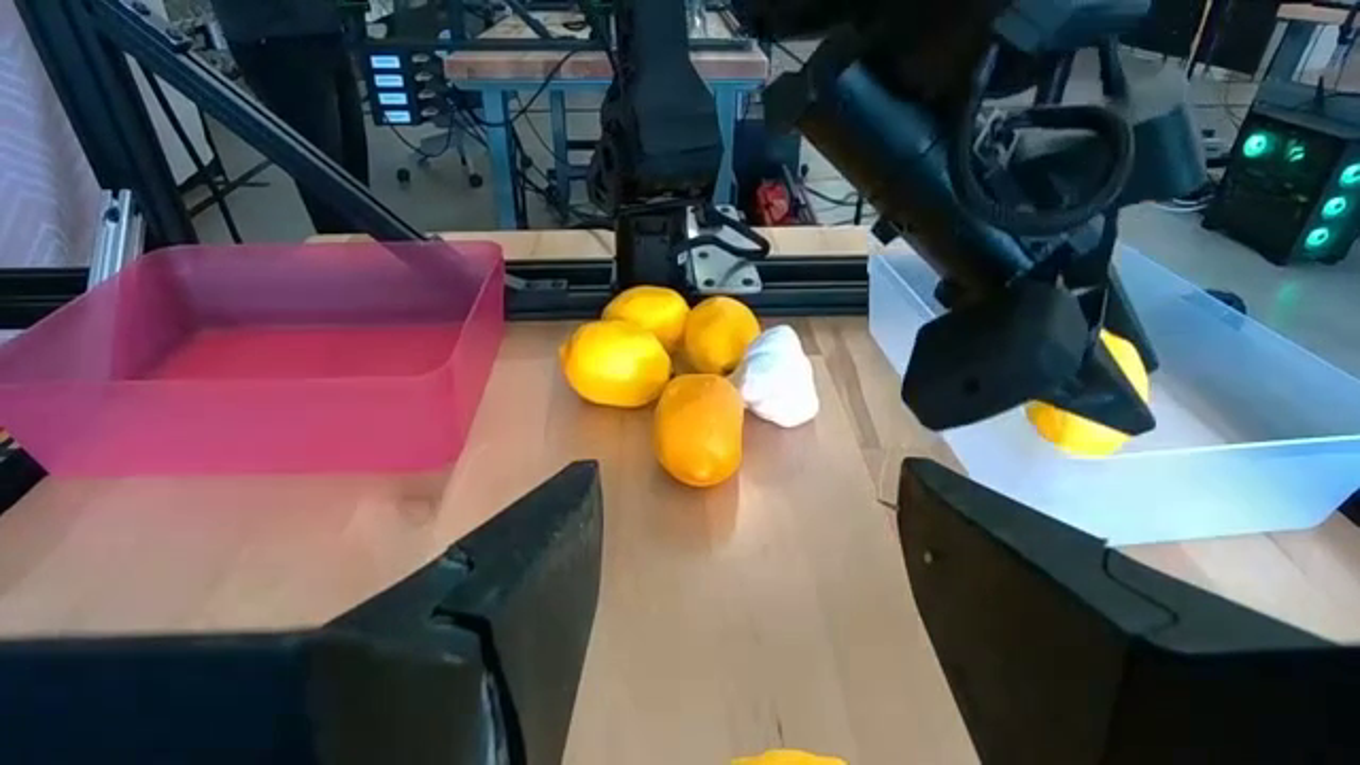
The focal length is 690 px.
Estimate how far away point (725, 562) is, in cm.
33.4
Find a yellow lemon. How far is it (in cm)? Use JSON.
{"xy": [617, 360], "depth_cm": 42.4}
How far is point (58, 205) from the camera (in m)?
1.951
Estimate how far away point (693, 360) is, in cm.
46.9
